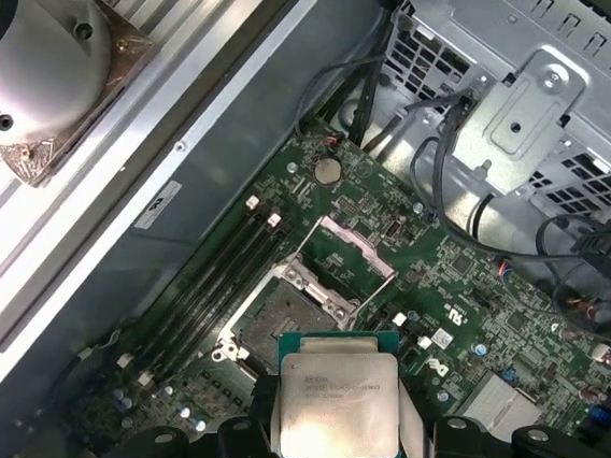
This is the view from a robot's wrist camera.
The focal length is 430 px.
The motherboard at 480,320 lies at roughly 12 in from the camera.
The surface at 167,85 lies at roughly 14 in from the camera.
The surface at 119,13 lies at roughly 15 in from the camera.
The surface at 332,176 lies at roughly 13 in from the camera.
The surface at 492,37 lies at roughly 10 in from the camera.
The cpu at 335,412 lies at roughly 6 in from the camera.
